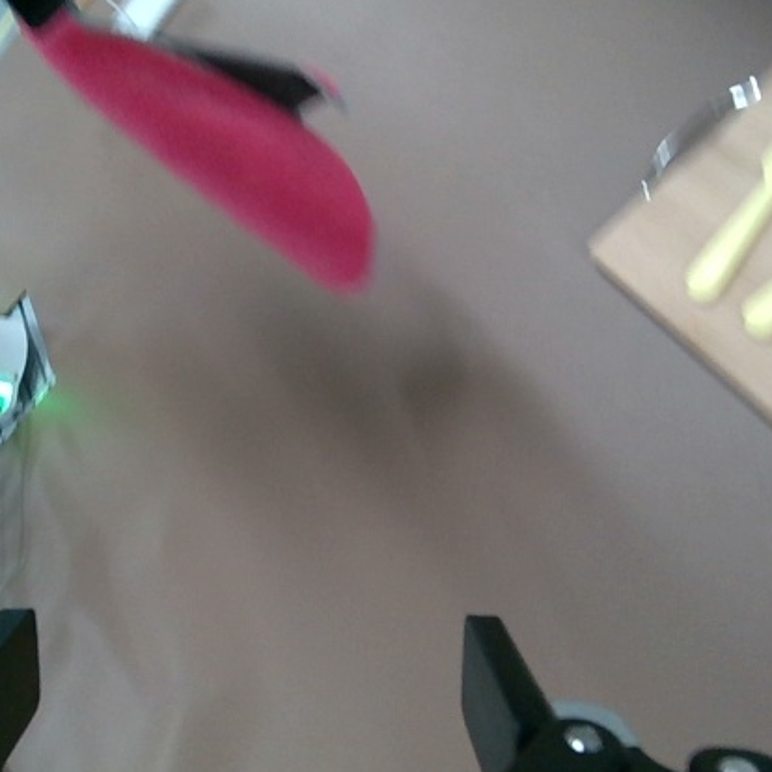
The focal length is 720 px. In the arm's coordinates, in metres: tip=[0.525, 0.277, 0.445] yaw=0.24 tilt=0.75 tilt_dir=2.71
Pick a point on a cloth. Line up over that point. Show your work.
Cloth: at (235, 148)
Going straight down, the gripper lands at: (657, 604)
Offset right in the picture ≈ -0.135 m
Offset up in the picture ≈ 0.266 m
Picture right, in the arm's axes = (cos(yaw), sin(yaw)) = (cos(0.24), sin(0.24)) = (0.971, 0.238)
Picture up, in the arm's axes = (-sin(yaw), cos(yaw)) = (-0.238, 0.971)
Move = offset right × picture right + offset up × picture up = -0.135 × (0.971, 0.238) + 0.266 × (-0.238, 0.971) = (-0.194, 0.226) m
Target = tip + move = (0.525, 0.277) + (-0.194, 0.226) = (0.331, 0.503) m
Length of the move = √((-0.194)² + 0.226²) = 0.298 m
Lined up before moving (within 0.02 m)? 0.298 ≥ 0.02, so no
